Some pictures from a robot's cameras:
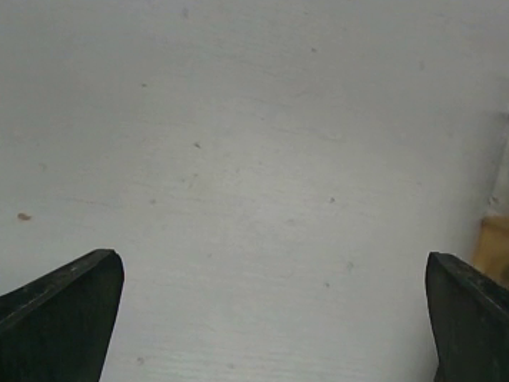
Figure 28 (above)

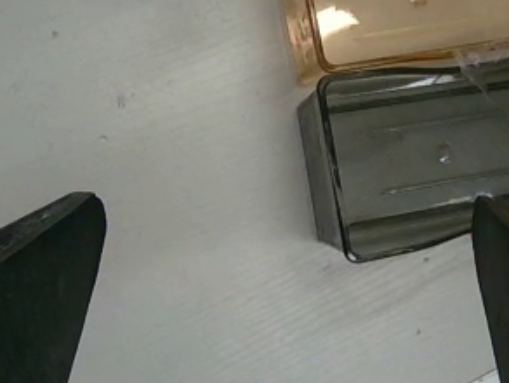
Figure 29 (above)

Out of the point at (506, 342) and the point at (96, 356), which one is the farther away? the point at (96, 356)
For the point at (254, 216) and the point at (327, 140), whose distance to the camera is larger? the point at (254, 216)
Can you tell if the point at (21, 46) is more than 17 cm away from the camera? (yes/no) yes
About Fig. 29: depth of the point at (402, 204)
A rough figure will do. 36 cm
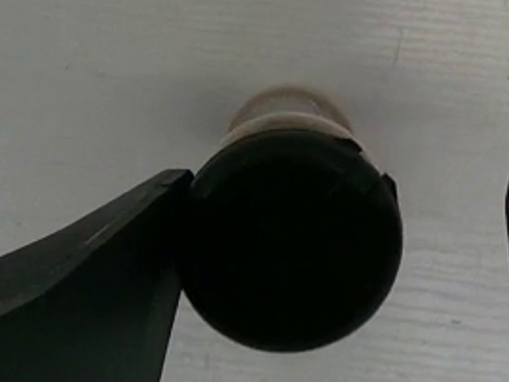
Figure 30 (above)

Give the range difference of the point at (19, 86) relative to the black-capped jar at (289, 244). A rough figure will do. 10 cm
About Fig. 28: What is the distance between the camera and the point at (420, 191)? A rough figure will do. 39 cm
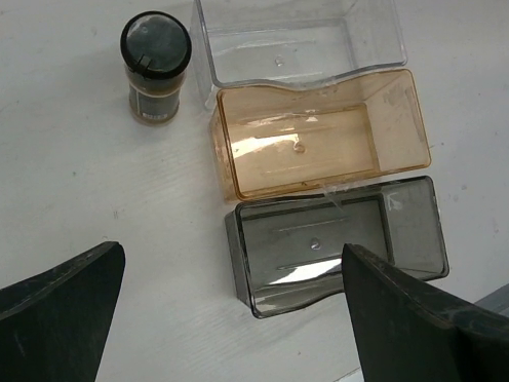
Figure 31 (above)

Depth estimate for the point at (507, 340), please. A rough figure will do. 6 cm
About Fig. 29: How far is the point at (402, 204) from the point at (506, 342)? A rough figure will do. 23 cm
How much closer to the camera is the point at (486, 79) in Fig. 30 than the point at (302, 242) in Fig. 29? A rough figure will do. 12 cm
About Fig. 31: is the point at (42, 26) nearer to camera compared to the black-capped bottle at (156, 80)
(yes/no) no
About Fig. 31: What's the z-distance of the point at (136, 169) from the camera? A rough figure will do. 32 cm
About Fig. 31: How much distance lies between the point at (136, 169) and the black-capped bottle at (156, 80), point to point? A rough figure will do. 11 cm
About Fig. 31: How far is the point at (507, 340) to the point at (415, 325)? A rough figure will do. 3 cm
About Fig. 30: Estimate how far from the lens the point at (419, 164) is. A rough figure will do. 23 cm
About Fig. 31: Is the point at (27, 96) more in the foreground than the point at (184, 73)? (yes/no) no
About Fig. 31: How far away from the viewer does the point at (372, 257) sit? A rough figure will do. 13 cm
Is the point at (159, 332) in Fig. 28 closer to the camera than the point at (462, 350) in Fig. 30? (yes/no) no
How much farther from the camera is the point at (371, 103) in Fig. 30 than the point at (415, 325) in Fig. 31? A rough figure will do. 14 cm
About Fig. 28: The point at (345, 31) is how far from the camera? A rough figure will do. 38 cm
